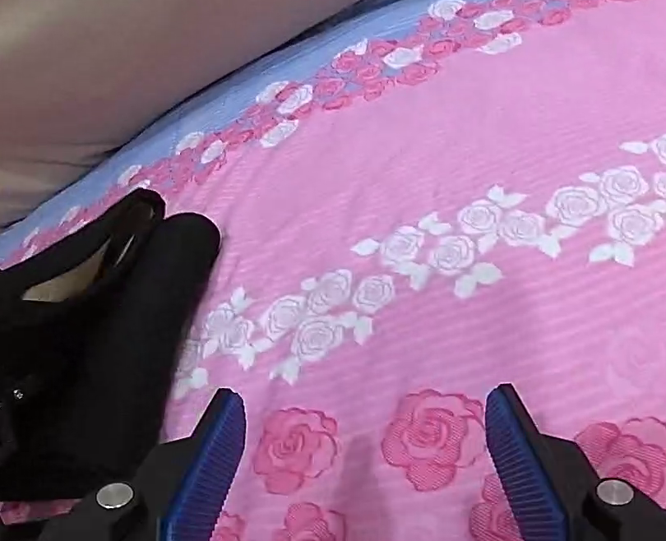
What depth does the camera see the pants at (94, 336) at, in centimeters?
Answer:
24.0 cm
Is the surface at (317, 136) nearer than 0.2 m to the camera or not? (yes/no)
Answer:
No
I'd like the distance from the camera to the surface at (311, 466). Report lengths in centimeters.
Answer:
17.2 cm
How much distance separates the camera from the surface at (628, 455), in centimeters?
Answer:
12.2 cm
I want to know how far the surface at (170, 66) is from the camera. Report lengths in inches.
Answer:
19.0 in
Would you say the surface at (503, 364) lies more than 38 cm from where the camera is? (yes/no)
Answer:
No
